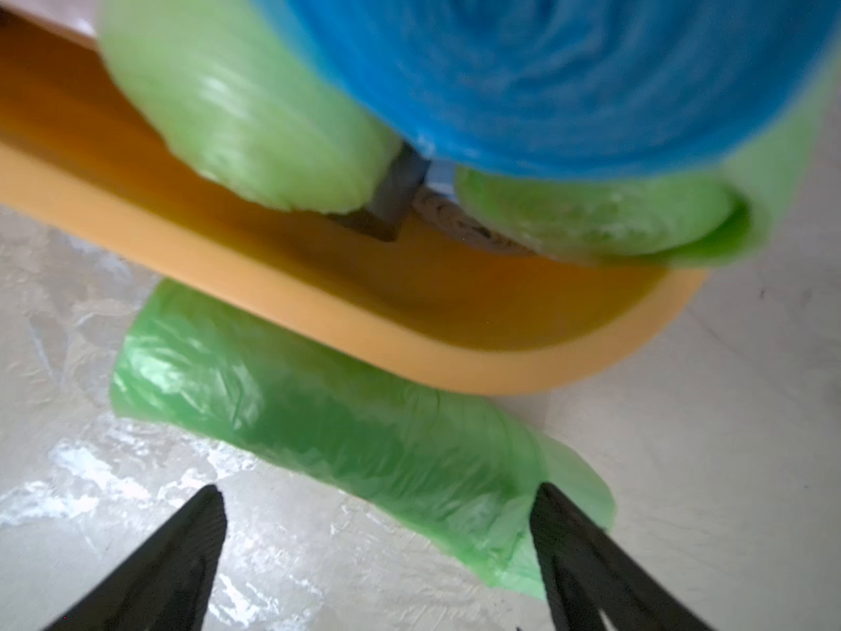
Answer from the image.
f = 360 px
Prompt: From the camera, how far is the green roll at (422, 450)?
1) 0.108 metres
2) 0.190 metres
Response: 1

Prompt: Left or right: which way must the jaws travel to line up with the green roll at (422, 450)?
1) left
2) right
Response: 2

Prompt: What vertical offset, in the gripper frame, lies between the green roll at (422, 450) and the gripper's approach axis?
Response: 0.004 metres up

